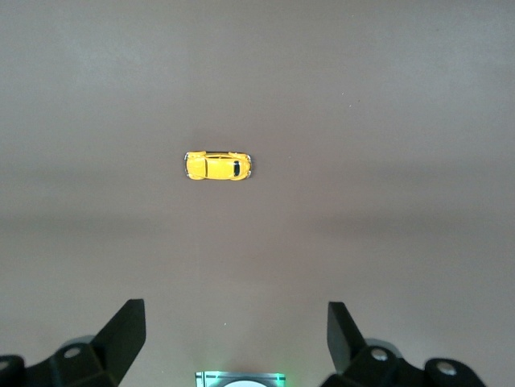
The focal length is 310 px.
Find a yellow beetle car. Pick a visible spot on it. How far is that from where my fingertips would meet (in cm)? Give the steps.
Where the fingertips would meet: at (239, 308), depth ~ 16.4 cm
Yellow beetle car: at (215, 165), depth ~ 50.0 cm
Ahead = object depth - fingertip depth = 50.0 - 16.4 = 33.6 cm
Right of the fingertips ~ -6.0 cm
Down from the fingertips ~ -10.6 cm
Straight-line distance = sqrt(ahead**2 + right**2 + down**2) = sqrt(33.6**2 + (-6.0)**2 + (-10.6)**2) = 35.7 cm
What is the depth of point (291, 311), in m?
0.62
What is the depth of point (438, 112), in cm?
50.2
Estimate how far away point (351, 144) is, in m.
0.52
